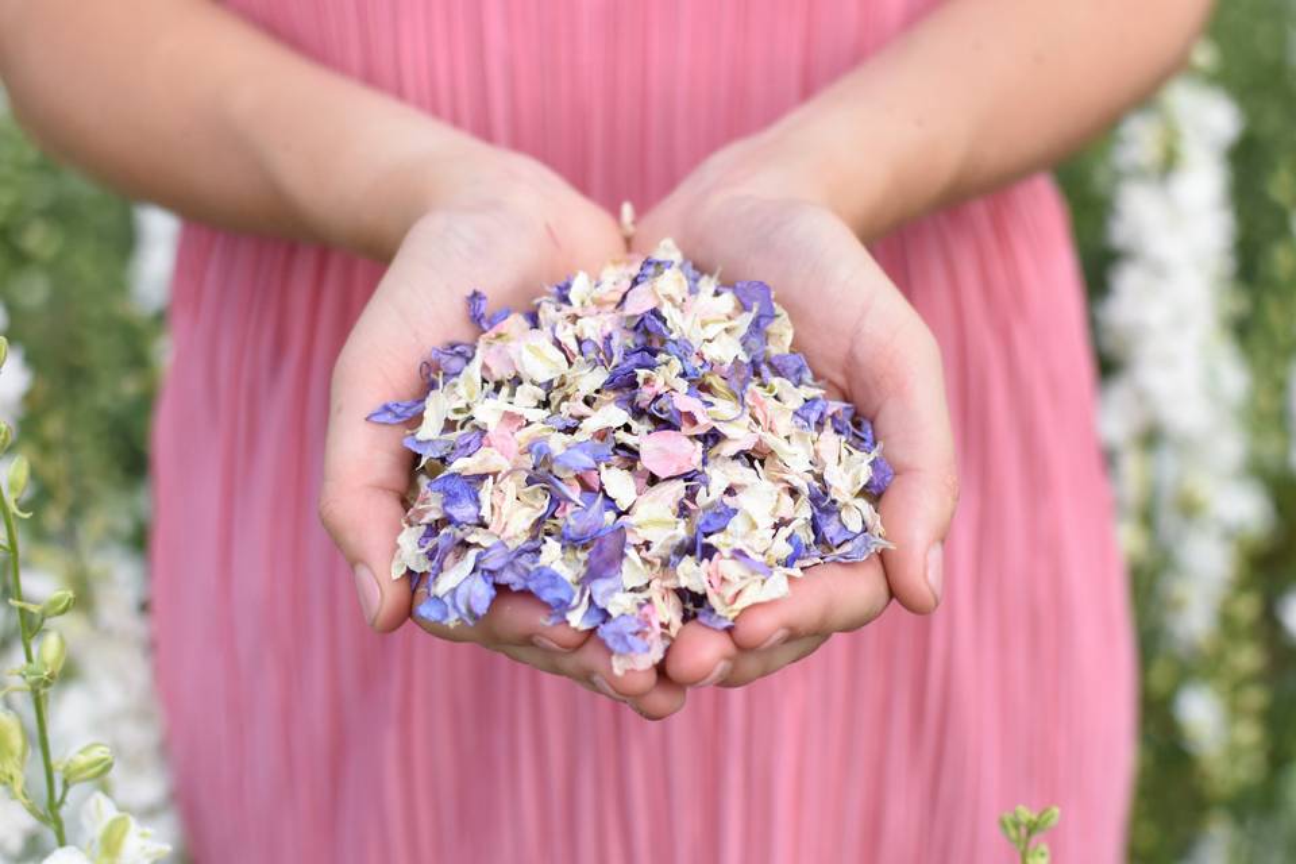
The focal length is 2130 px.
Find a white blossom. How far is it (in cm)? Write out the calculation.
Location: (1179, 353)
Edges: (1171, 85), (1191, 648)
Apparent span = sqrt((1191 - 1171)^2 + (648 - 85)^2) = 563 px
Real span: about 27.3 cm
Distance from the camera = focal length * real span / apparent span = 2130 * 27.3 / 563 = 103.3 cm
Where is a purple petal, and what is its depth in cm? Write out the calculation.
Location: (605, 566)
Edges: (598, 604), (616, 528)
Apparent span = sqrt((616 - 598)^2 + (604 - 528)^2) = 78 px
Real span: about 2.1 cm
Distance from the camera = focal length * real span / apparent span = 2130 * 2.1 / 78 = 57.3 cm
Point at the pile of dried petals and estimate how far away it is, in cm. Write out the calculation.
Location: (632, 459)
Edges: (417, 471), (875, 443)
Apparent span = sqrt((875 - 417)^2 + (471 - 443)^2) = 459 px
Real span: about 12.7 cm
Distance from the camera = focal length * real span / apparent span = 2130 * 12.7 / 459 = 58.9 cm
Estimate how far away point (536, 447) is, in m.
0.588
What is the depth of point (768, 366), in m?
0.617
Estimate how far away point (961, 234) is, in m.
0.672
